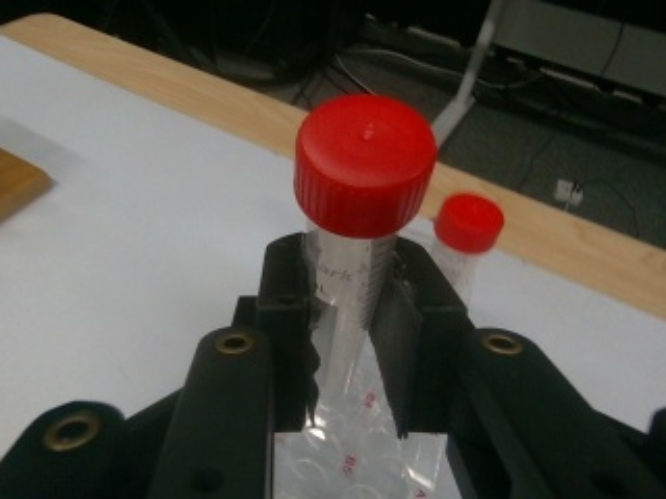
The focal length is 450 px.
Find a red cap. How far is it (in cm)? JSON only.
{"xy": [367, 140], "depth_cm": 5.3}
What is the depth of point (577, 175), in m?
1.403
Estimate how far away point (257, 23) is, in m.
1.419
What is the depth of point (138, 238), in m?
0.297
